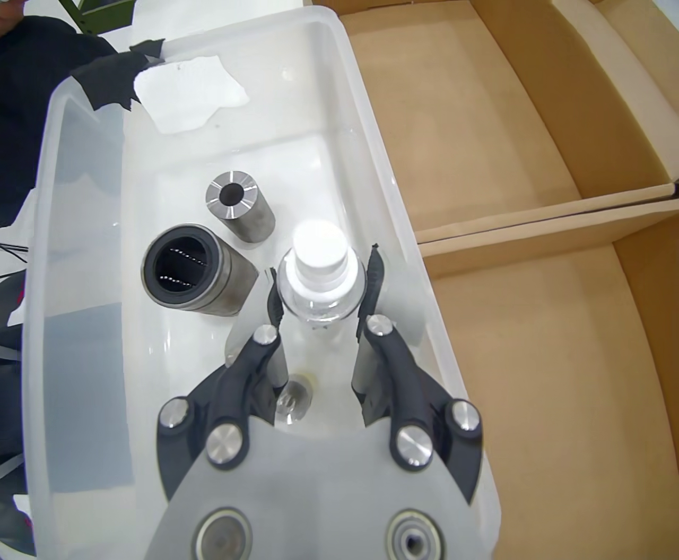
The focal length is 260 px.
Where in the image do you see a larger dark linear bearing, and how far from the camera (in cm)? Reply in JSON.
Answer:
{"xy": [191, 272], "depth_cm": 17.8}

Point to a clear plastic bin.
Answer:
(372, 132)

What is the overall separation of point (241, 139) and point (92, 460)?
263 millimetres

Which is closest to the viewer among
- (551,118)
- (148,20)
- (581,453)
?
(581,453)

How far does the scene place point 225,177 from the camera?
0.594ft

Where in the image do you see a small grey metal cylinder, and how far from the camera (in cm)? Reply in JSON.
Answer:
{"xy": [241, 207], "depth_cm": 17.4}

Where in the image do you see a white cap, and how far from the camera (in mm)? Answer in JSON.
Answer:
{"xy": [322, 248], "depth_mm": 86}

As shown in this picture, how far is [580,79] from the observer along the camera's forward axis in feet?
0.611

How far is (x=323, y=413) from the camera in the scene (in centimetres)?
18.6

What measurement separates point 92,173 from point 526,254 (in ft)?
1.050

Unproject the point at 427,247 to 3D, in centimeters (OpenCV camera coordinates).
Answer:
(5.5, -1.2, 14.1)

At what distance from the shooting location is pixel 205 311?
0.160 m

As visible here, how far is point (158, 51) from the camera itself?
0.498 ft

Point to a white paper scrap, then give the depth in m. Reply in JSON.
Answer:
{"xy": [186, 99], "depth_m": 0.185}

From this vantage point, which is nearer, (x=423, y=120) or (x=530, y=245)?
(x=530, y=245)

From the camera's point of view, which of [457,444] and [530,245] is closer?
[457,444]

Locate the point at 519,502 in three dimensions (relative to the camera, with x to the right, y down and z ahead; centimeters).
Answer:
(13.4, 16.4, 15.8)

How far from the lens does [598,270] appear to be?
0.193 meters

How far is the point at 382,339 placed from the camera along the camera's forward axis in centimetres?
8.5

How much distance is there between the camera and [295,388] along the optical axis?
147 millimetres

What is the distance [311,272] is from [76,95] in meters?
0.216

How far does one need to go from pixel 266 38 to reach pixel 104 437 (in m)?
0.288
